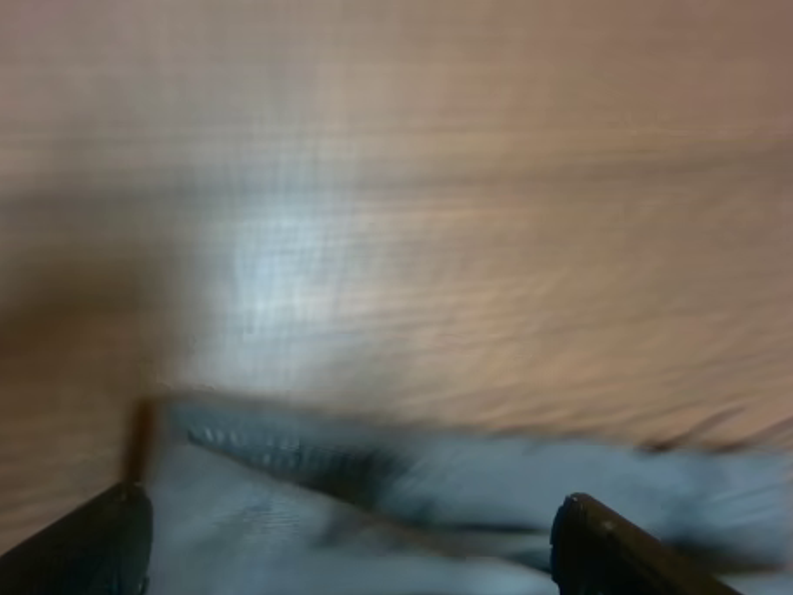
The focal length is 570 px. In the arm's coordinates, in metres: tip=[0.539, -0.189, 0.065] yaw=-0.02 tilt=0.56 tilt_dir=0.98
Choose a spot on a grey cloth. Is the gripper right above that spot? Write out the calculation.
Grey cloth: at (338, 522)
Going straight down, the gripper lands at: (276, 434)
Gap right in the picture ≈ 0.019 m
Gap up in the picture ≈ -0.027 m
Picture right, in the arm's axes = (cos(yaw), sin(yaw)) = (cos(-0.02), sin(-0.02)) = (1.000, -0.020)
Picture up, in the arm's axes = (-sin(yaw), cos(yaw)) = (0.020, 1.000)
Move = gap right · picture right + gap up · picture up = 0.019 · (1.000, -0.020) + (-0.027) · (0.020, 1.000) = (0.018, -0.027) m
New position = tip + move = (0.539, -0.189) + (0.018, -0.027) = (0.557, -0.216) m
Length of the move = √(0.018² + (-0.027)²) = 0.032 m
Lined up (within 0.02 m)? 0.032 ≥ 0.02, so no
